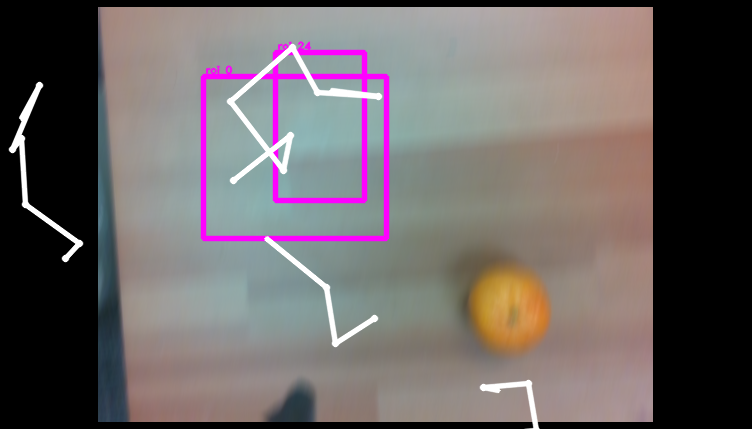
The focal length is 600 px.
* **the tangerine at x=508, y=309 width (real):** 5.0 centimetres
